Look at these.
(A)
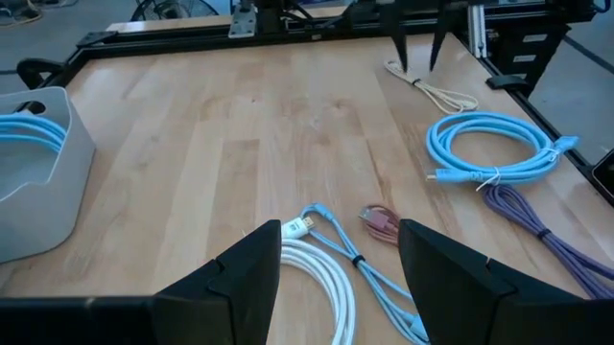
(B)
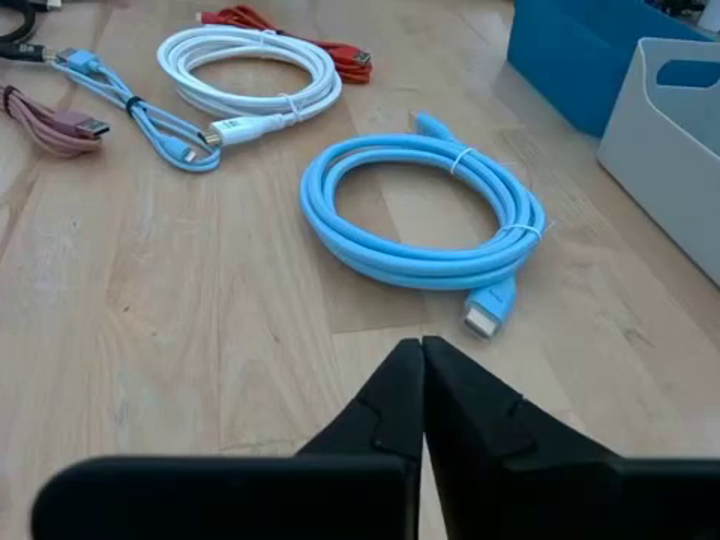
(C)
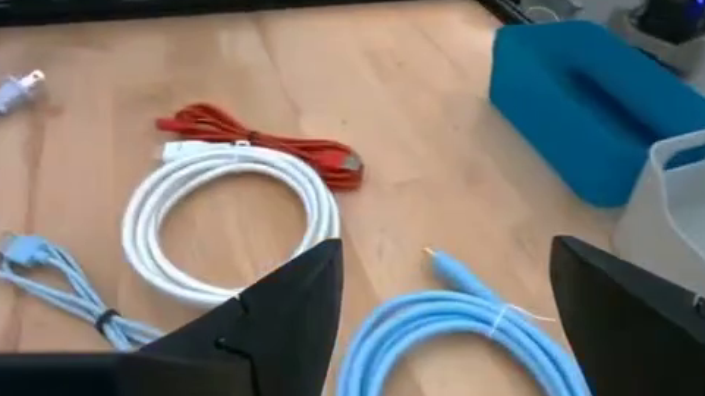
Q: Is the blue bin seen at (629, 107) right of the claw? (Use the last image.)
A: yes
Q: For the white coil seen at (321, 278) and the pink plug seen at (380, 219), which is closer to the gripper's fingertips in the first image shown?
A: the white coil
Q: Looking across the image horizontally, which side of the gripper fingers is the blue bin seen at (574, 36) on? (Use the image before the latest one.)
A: right
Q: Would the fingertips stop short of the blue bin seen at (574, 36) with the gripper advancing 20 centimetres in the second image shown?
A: yes
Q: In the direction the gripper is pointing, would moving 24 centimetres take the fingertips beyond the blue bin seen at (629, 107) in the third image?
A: no
